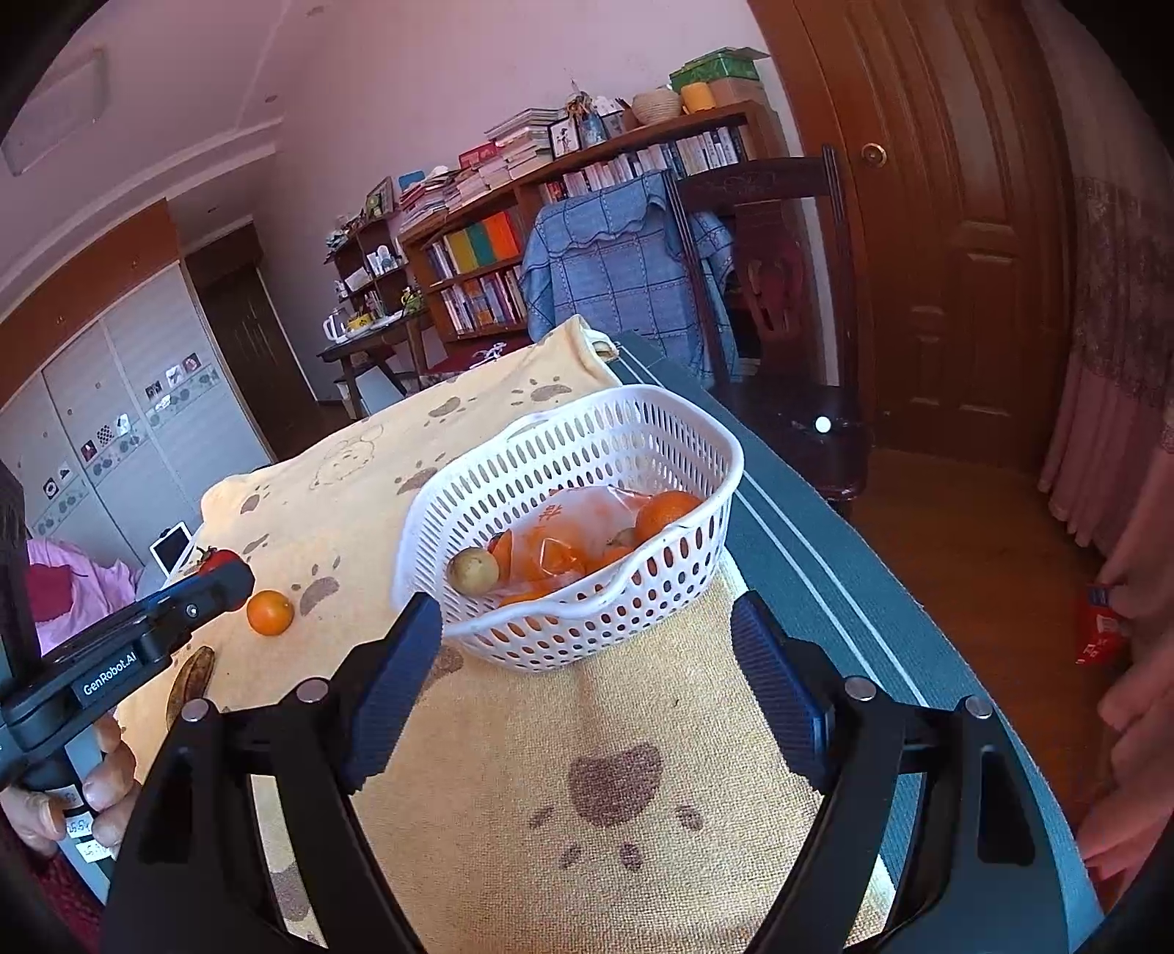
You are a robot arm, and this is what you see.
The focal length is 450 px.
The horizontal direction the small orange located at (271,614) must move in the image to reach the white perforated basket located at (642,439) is right.
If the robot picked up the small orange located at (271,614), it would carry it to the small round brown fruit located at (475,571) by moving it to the right in the frame.
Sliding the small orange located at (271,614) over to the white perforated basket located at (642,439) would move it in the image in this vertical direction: up.
